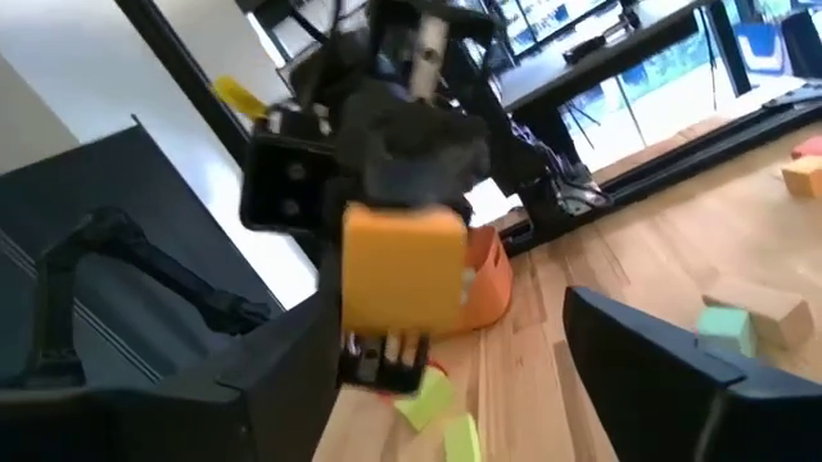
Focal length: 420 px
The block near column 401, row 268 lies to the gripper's left.
